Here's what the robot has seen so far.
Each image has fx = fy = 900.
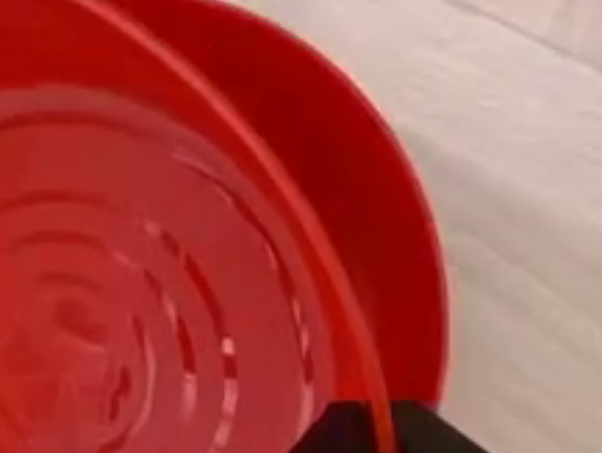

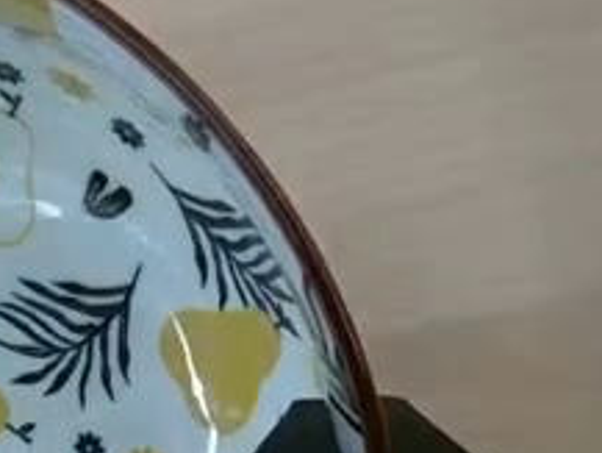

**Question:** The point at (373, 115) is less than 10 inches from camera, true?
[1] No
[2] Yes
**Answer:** [2]

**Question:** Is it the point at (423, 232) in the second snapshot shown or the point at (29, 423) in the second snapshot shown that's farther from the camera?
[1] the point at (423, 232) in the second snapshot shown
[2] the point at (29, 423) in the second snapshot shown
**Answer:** [1]

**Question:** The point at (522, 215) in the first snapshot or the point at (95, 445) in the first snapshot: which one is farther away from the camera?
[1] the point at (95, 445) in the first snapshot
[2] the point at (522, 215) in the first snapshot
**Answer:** [2]

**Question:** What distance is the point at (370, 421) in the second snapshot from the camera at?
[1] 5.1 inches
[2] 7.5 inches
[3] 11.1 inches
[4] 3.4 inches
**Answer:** [4]

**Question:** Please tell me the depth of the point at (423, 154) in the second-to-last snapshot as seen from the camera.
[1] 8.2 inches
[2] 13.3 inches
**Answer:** [1]

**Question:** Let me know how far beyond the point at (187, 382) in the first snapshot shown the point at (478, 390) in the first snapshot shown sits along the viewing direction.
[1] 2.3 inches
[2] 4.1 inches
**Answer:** [1]

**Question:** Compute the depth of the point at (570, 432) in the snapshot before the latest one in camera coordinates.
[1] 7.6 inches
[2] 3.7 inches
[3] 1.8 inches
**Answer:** [1]

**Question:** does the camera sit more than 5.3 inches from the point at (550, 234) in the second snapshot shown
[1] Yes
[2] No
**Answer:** [1]

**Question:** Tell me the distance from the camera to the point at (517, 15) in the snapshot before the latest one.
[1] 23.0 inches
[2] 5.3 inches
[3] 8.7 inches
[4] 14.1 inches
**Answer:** [4]

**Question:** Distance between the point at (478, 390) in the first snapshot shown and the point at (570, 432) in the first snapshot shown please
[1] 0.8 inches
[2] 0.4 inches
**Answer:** [1]

